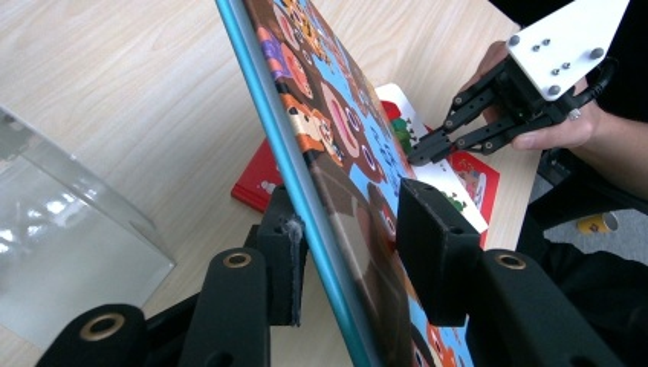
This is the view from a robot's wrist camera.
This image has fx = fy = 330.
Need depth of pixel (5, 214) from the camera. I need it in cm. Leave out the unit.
22
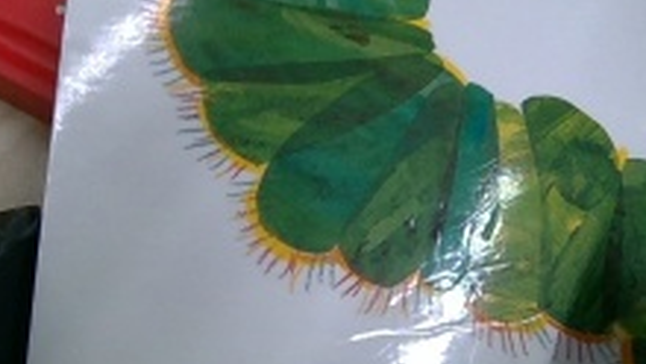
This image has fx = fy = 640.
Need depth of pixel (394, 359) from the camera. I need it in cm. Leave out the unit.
8
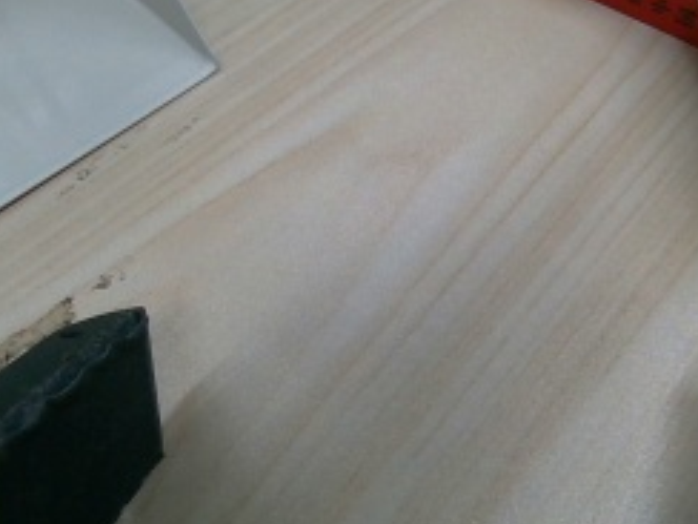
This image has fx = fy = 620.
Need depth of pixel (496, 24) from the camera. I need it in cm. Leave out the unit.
14
